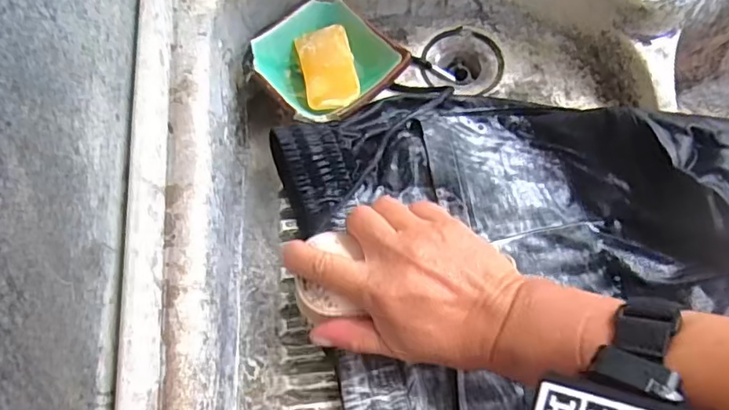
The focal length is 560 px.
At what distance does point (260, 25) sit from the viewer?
45.5 centimetres

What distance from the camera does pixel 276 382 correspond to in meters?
0.356

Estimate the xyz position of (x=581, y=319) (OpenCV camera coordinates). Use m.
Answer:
(0.104, 0.055, 0.271)

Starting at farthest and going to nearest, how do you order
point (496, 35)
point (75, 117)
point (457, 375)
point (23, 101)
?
point (496, 35)
point (457, 375)
point (75, 117)
point (23, 101)

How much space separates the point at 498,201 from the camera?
0.386 m

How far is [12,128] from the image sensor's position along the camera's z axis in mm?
253

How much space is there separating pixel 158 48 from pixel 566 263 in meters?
0.310

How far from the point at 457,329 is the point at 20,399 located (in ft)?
0.674

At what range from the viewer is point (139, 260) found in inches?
12.89

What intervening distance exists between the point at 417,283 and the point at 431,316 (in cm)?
1.9

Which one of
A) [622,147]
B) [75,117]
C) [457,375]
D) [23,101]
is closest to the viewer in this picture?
[23,101]

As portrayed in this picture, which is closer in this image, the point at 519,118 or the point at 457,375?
the point at 457,375

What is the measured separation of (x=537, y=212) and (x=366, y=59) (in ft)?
0.599

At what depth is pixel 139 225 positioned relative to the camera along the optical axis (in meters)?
0.334

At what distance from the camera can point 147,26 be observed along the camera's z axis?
38.4 cm

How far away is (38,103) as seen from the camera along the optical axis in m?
0.274

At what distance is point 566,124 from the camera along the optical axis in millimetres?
400

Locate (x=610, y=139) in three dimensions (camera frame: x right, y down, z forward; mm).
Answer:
(168, -44, 384)

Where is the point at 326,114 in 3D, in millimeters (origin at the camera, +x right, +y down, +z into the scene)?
(-28, -67, 415)

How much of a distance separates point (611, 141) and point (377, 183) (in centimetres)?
16.3

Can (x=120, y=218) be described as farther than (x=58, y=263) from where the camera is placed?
Yes

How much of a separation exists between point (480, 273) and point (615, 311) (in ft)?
0.235

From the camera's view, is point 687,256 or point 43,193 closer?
point 43,193
